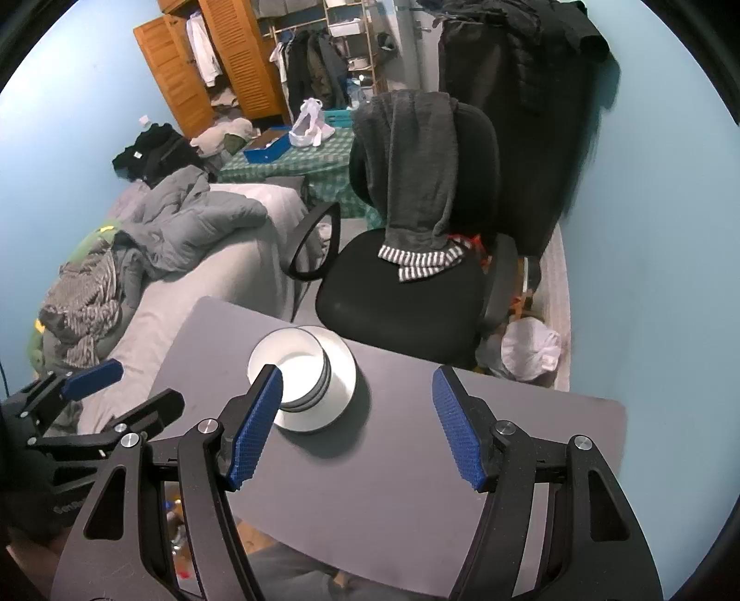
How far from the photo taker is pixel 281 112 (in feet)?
5.970

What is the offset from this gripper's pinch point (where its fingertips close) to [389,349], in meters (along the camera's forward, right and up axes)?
(0.596, 0.075, -0.089)

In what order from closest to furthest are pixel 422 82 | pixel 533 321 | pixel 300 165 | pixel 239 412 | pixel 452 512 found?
pixel 239 412 < pixel 452 512 < pixel 533 321 < pixel 300 165 < pixel 422 82

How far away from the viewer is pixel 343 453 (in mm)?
391

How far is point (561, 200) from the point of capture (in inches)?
31.03

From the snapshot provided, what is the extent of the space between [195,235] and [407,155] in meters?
0.813

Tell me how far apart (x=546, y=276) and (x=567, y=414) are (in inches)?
30.95

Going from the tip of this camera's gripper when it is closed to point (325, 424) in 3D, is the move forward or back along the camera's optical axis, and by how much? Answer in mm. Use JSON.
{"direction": "forward", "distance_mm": 243}

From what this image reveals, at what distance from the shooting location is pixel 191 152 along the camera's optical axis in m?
1.532

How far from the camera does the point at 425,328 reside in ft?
2.326

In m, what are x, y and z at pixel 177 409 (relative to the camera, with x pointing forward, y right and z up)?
(0.124, -0.099, -0.059)

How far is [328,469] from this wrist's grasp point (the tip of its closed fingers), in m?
0.339

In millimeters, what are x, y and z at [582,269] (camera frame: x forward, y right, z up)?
(639, 649, 90)

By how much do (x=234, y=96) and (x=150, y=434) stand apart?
2710 mm

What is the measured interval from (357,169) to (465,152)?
30.8 cm

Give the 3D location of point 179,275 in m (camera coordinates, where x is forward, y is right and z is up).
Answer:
(1.017, -0.754, 0.106)

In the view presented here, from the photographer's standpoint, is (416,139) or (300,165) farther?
(300,165)

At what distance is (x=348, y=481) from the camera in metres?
0.366

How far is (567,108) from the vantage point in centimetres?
50.3

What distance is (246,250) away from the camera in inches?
40.90

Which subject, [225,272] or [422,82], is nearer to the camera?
[225,272]

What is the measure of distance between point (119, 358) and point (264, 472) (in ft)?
3.203

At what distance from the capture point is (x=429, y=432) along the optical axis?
0.386 meters

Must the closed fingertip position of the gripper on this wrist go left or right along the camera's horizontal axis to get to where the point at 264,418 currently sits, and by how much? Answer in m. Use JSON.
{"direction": "left", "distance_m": 0.037}

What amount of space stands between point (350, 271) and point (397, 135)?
16.21 inches

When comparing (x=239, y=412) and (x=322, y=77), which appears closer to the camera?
(x=239, y=412)

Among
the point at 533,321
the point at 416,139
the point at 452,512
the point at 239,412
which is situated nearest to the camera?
the point at 239,412
